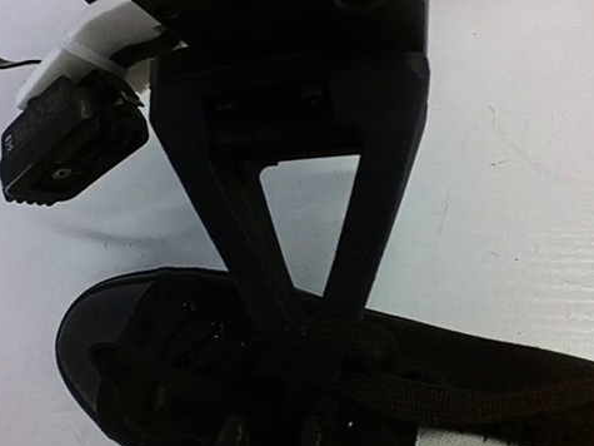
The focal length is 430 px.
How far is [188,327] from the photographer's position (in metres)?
0.156

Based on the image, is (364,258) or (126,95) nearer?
(364,258)

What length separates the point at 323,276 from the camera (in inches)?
7.62

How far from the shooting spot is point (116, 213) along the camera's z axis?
275mm

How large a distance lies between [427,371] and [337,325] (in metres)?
0.042

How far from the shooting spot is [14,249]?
1.014 feet

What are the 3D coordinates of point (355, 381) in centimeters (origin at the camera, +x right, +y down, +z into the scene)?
(1.5, 3.9, 10.0)

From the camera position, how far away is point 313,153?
105 millimetres

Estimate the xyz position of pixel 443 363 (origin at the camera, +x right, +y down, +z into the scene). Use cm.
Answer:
(4.5, 4.3, 12.2)

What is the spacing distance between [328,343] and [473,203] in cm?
11.9

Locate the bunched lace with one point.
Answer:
[317,340]

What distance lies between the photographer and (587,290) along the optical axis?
0.472 feet

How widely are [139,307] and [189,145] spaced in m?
0.096

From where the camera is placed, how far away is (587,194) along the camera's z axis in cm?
16.3

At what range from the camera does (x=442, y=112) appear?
217mm

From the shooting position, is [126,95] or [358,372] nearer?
[358,372]

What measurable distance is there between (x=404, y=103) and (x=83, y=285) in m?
0.242

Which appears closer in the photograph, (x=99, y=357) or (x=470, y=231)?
(x=99, y=357)
